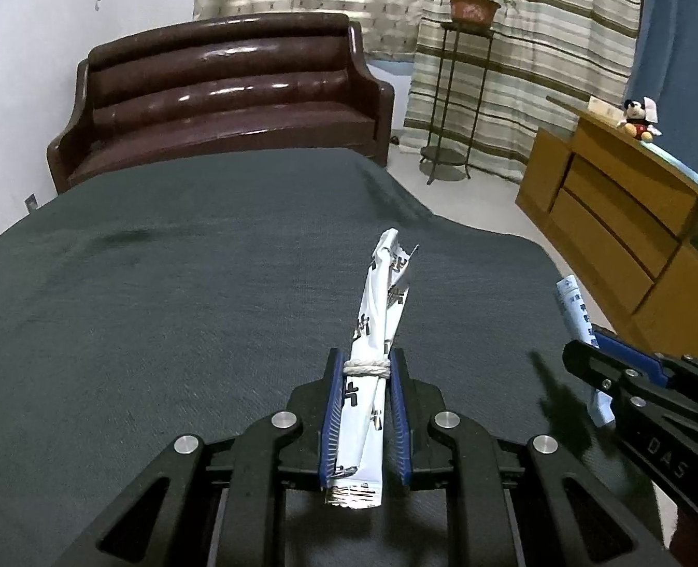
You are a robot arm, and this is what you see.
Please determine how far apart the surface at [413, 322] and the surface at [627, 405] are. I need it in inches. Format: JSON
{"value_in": 5.7}
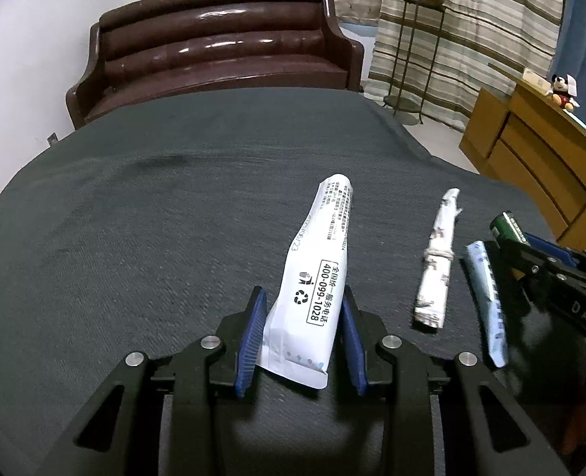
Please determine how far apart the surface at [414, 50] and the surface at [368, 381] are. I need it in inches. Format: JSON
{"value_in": 82.1}
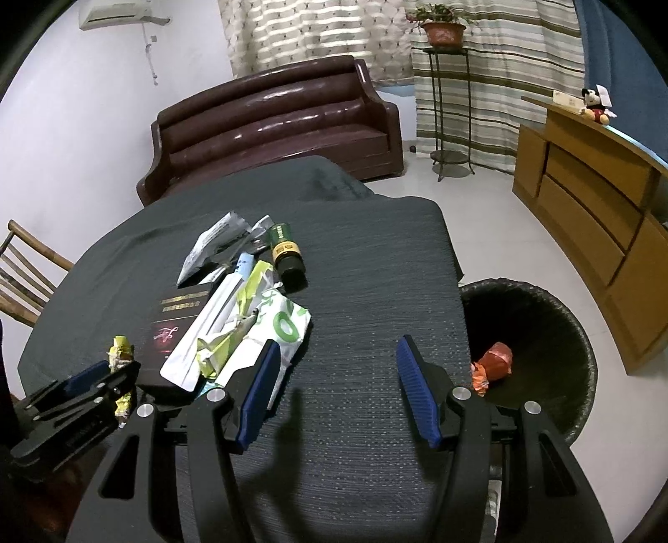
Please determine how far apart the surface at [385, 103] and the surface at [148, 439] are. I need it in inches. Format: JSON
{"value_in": 71.7}
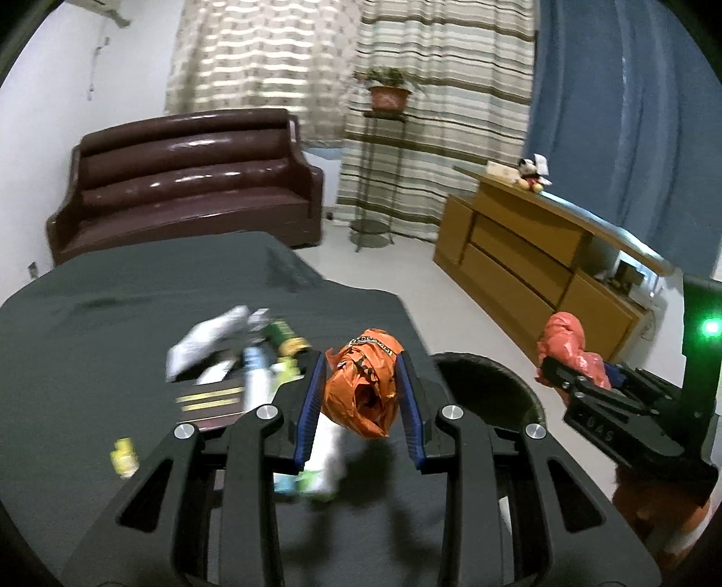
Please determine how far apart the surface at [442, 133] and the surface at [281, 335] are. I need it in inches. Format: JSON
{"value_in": 77.5}
